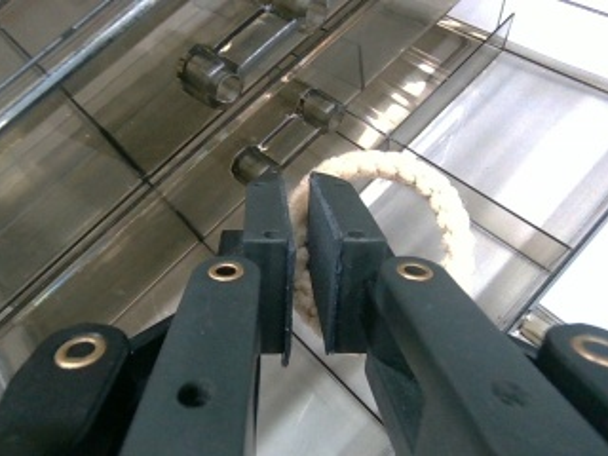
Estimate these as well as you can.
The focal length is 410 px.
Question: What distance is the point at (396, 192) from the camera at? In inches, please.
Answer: 6.2

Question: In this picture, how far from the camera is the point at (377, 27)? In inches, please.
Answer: 4.8

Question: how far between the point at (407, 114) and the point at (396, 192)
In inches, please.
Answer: 1.6

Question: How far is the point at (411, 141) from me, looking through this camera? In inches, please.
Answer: 6.7

